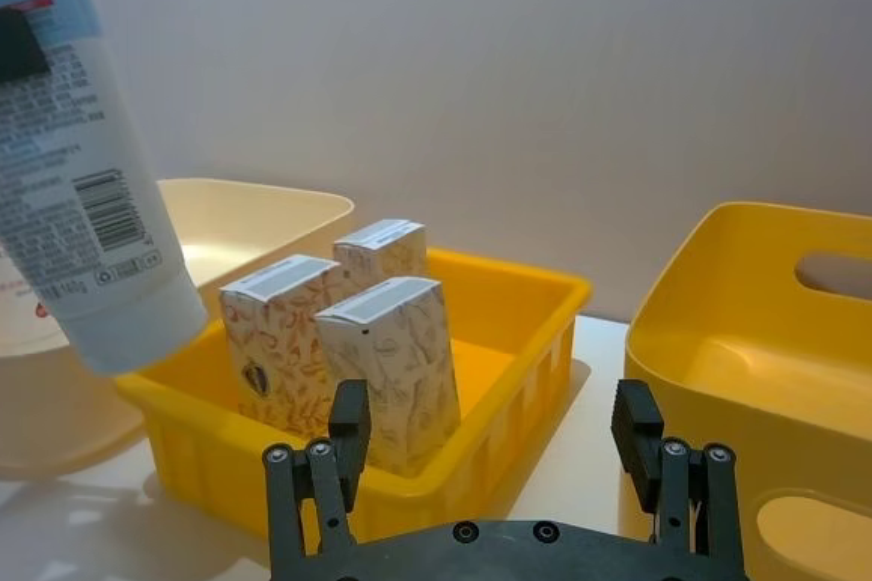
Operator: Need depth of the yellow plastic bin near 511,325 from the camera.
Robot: 44.1 centimeters
